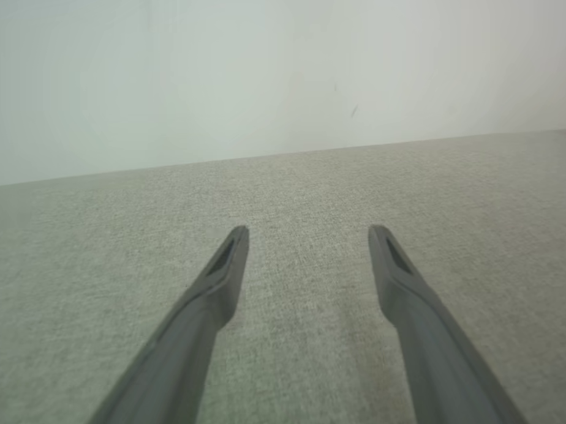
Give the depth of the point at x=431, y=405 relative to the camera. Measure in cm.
About 5.7 cm.
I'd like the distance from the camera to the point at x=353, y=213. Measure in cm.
About 18.2 cm.
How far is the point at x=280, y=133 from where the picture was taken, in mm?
About 482 mm.
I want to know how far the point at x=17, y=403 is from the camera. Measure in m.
About 0.096 m.
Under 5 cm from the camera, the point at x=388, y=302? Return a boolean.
False
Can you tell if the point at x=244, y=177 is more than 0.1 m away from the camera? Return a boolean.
True
